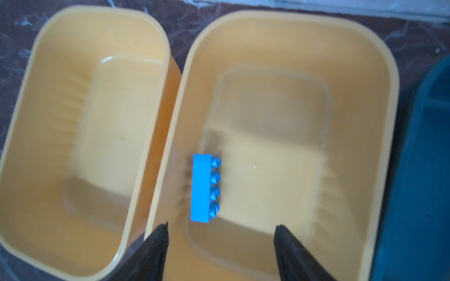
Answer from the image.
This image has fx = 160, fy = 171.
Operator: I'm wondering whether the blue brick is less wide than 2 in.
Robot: yes
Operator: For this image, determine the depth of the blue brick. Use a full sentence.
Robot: As far as I can tell, the blue brick is 6 in from the camera.
